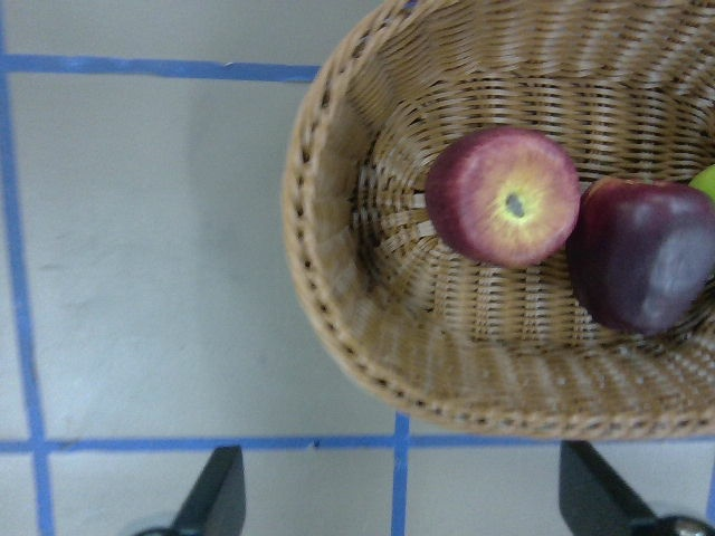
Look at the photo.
Can you estimate how far the basket seen at <335, 278> is from the lighter red apple seen at <503, 194>?

Roughly 9.5 centimetres

Is the camera more than 20 centimetres away from the spot at <247, 36>?

Yes

Say the depth of the maroon apple seen at <641, 255>.

Roughly 26.3 centimetres

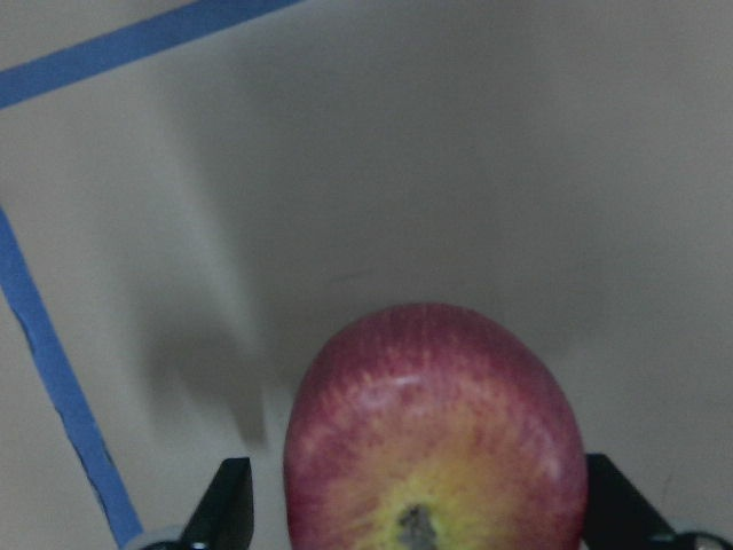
Can you estimate how far the lighter red apple seen at <428, 460> is from the spot at <315, 163>?

Roughly 9.4 centimetres

Is the camera more than 10 centimetres away from the spot at <111, 204>?

Yes

Say the depth of the lighter red apple seen at <428, 460>.

Roughly 12.3 centimetres

